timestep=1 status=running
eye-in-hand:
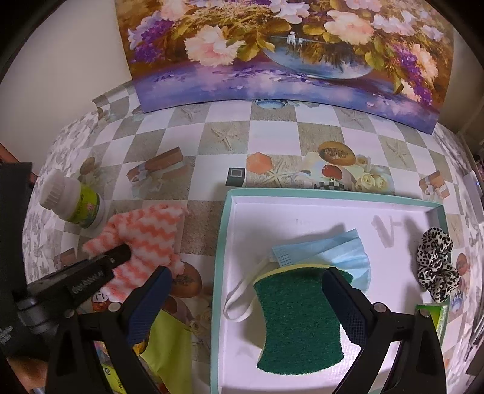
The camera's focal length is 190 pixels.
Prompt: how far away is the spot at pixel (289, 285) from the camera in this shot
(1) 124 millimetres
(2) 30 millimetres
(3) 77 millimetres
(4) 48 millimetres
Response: (1) 124 millimetres

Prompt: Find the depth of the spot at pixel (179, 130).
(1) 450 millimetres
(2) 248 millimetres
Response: (2) 248 millimetres

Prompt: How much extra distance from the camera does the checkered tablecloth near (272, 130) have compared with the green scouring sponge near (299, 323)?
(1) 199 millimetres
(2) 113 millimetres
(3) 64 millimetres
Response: (2) 113 millimetres

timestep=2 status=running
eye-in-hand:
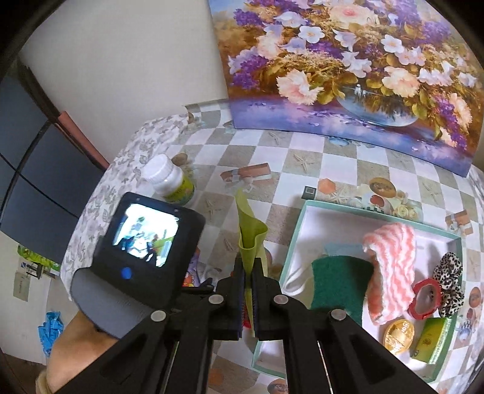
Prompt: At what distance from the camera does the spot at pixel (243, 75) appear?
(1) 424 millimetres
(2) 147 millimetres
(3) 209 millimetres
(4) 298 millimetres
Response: (4) 298 millimetres

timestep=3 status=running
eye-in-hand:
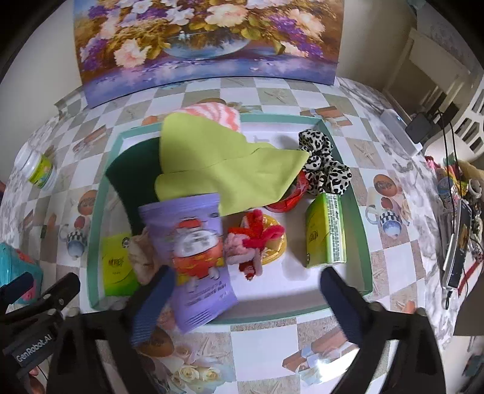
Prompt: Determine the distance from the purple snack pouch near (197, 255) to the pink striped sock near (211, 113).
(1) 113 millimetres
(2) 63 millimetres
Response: (1) 113 millimetres

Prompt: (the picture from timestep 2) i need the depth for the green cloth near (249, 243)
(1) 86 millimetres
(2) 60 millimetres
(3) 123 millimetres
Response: (3) 123 millimetres

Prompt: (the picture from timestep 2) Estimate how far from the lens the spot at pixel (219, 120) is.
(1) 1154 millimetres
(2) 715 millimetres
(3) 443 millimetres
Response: (3) 443 millimetres

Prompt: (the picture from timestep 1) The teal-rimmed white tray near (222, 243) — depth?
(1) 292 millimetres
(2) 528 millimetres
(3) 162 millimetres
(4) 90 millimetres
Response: (3) 162 millimetres

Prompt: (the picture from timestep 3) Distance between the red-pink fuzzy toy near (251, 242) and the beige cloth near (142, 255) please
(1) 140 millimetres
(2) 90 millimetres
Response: (2) 90 millimetres

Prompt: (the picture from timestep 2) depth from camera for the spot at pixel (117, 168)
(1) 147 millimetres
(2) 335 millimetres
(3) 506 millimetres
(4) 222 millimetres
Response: (3) 506 millimetres

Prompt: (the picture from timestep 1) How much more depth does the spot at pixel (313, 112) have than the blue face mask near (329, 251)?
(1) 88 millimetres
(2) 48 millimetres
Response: (1) 88 millimetres

